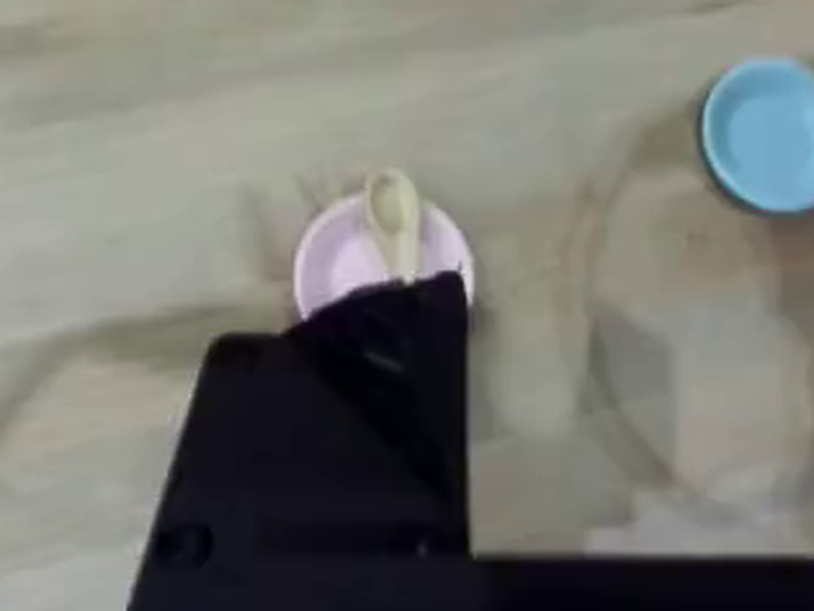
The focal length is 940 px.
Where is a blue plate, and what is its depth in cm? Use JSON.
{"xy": [776, 143], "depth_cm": 46.9}
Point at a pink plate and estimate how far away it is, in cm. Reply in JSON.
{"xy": [336, 259], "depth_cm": 41.2}
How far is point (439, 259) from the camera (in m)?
0.418
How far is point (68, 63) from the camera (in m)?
0.409
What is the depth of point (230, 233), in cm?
41.1
